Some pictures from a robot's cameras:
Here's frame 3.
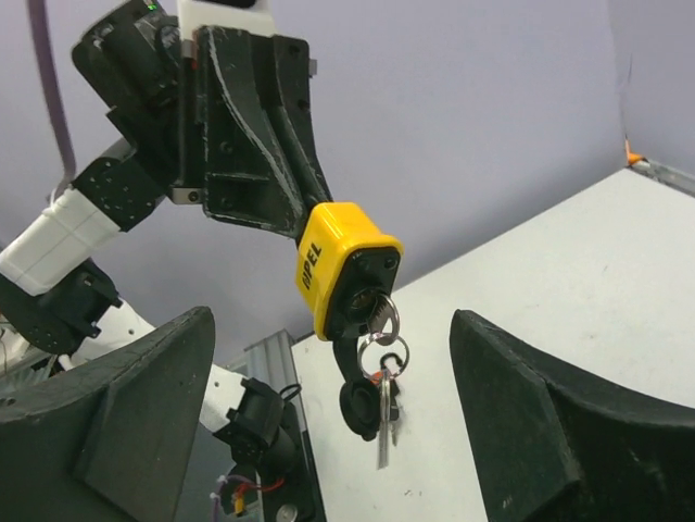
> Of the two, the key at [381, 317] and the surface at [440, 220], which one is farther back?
Looks like the surface at [440, 220].
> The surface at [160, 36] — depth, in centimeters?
It's roughly 30 cm from the lens.
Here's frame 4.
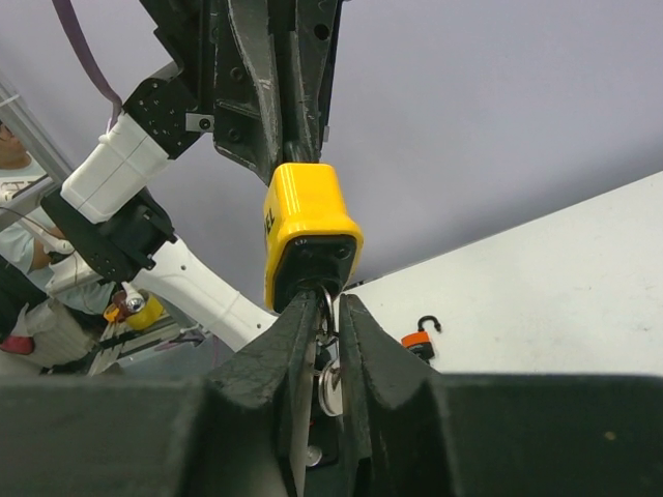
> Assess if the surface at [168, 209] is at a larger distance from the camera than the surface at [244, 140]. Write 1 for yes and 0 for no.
1
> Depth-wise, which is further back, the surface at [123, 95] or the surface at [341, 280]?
That would be the surface at [123, 95].
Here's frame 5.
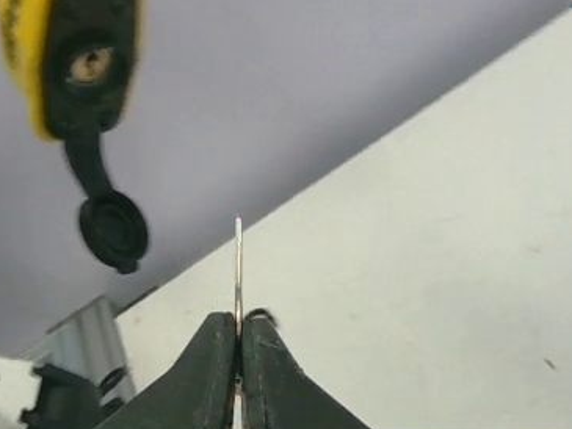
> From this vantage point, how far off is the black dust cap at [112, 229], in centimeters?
That's 19 cm.
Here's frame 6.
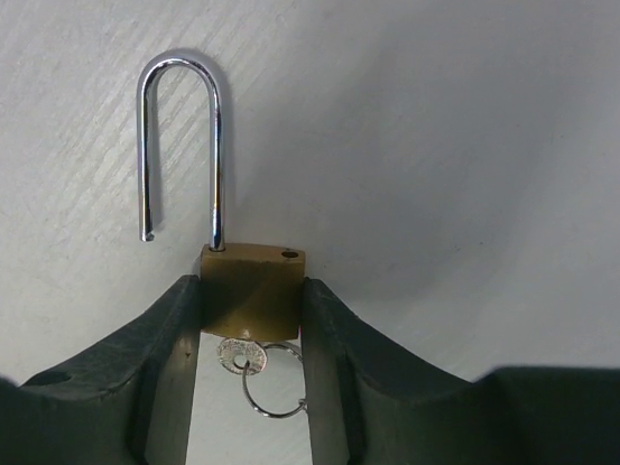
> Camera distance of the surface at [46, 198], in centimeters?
It's about 14 cm away.
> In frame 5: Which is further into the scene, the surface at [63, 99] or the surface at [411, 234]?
My answer is the surface at [411, 234].
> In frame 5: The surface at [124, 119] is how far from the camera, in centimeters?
Approximately 78 cm.
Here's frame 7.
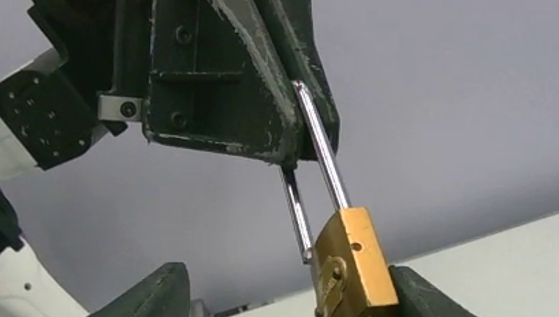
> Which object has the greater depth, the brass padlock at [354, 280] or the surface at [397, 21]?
The farther one is the surface at [397, 21].
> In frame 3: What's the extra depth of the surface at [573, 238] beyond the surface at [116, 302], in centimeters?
The surface at [573, 238] is farther by 25 cm.
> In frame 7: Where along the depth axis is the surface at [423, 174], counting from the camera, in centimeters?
86 cm from the camera.
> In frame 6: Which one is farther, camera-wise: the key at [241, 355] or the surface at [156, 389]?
The key at [241, 355] is deeper.
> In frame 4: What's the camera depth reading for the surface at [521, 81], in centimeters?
71 cm or so.
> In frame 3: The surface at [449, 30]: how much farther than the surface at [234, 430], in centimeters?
About 14 cm.
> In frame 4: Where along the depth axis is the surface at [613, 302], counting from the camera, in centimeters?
Roughly 61 cm from the viewpoint.
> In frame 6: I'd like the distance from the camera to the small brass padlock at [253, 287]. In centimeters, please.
14 cm or so.
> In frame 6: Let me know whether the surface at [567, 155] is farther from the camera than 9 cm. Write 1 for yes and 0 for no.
1
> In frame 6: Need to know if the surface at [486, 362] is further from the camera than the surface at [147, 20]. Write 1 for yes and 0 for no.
1
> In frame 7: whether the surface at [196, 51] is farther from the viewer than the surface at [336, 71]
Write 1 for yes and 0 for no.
0
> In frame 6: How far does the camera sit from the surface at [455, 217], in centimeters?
The depth is 15 cm.
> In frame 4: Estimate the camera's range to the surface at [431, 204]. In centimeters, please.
83 cm or so.
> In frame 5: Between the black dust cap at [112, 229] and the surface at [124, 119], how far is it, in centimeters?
62 cm
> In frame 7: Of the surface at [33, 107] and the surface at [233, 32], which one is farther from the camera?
The surface at [33, 107] is the farther one.
